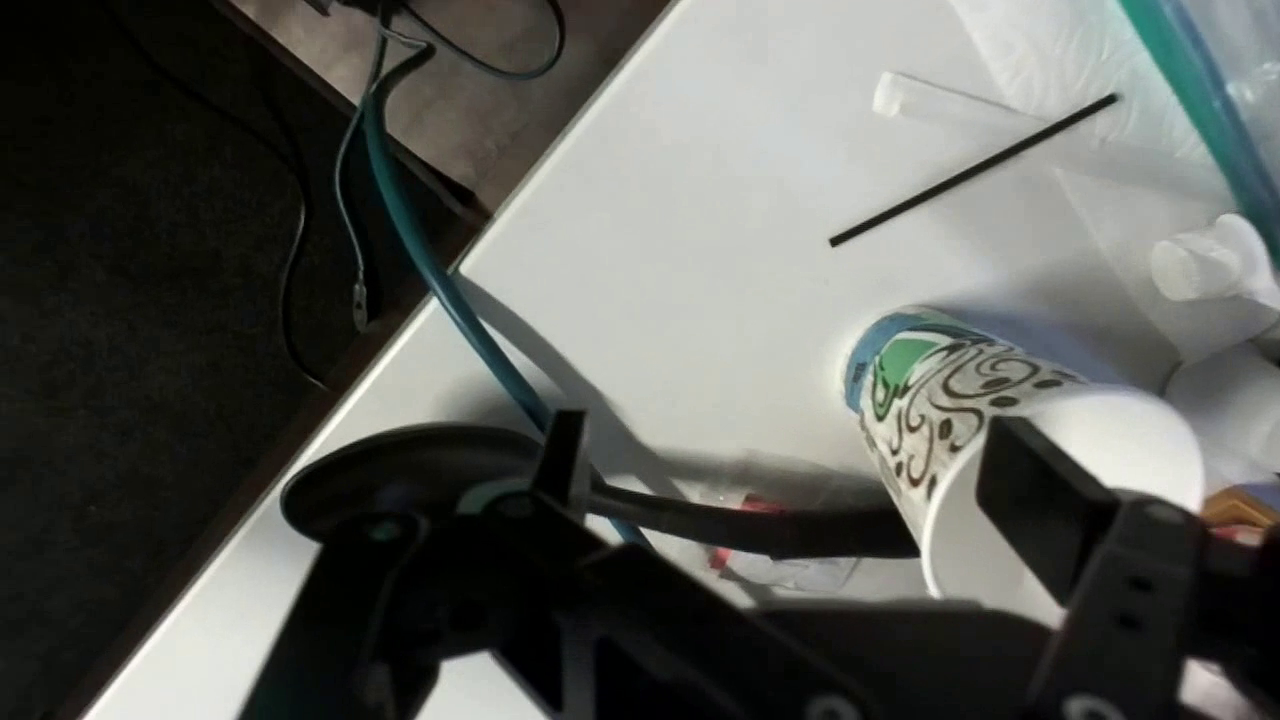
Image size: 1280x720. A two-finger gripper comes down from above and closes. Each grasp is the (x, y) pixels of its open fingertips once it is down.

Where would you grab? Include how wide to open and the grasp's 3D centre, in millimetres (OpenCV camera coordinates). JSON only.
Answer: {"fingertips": [[466, 352], [511, 326]], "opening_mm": 22, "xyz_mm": [-62, -9, 292]}

